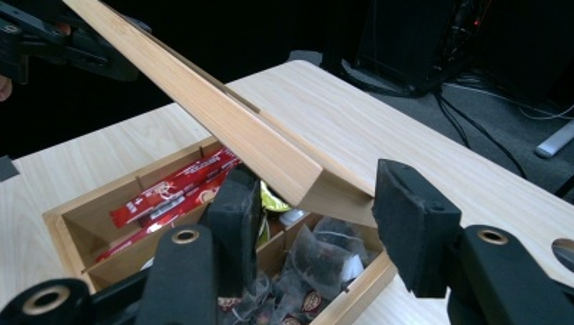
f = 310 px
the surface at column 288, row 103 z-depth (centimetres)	54
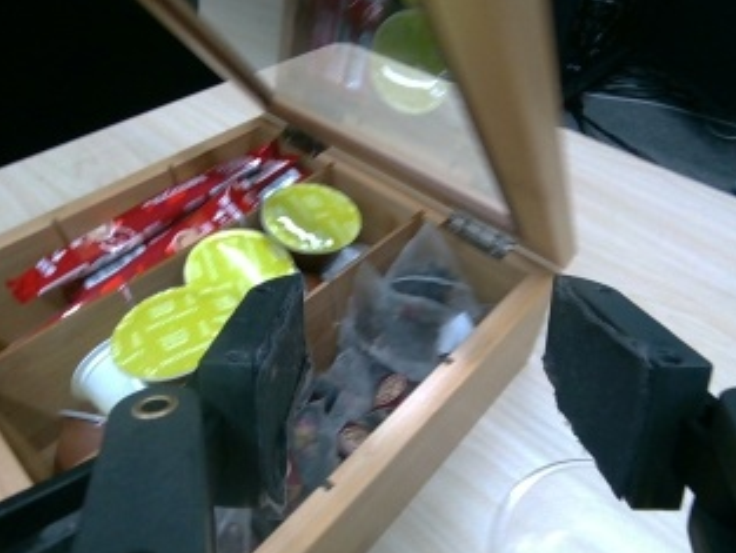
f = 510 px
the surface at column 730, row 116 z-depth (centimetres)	179
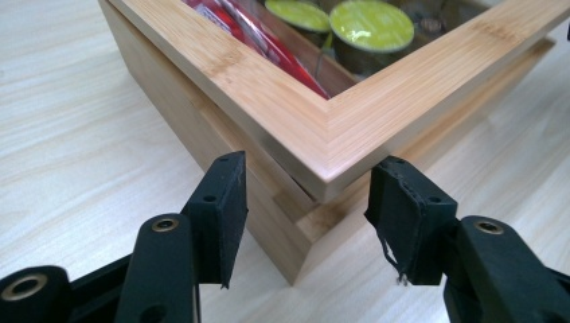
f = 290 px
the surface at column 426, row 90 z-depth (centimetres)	10
